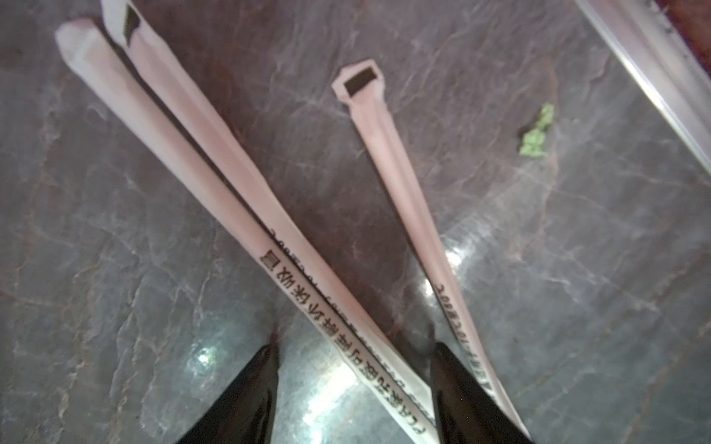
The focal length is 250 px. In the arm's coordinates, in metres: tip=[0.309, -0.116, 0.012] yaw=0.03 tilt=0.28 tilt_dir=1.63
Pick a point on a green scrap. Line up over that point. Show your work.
Green scrap: pixel (537, 134)
Spot straight below the gripper: (353, 355)
Offset right in the image: about 0.061 m
Offset up in the image: about 0.078 m
Image right, in the arm's axes = (cos(yaw), sin(yaw)) = (cos(0.03), sin(0.03)) = (1.000, 0.030)
Image up, in the arm's axes = (-sin(yaw), cos(yaw)) = (-0.030, 1.000)
Move = offset right * image right + offset up * image up = 0.061 * (1.000, 0.030) + 0.078 * (-0.030, 1.000) = (0.059, 0.080) m
Target = tip + move = (0.309, -0.116) + (0.059, 0.080) = (0.368, -0.036) m
Distance to move = sqrt(0.059^2 + 0.080^2) = 0.099 m
Lined up already (within 0.02 m)? 0.099 >= 0.02, so no
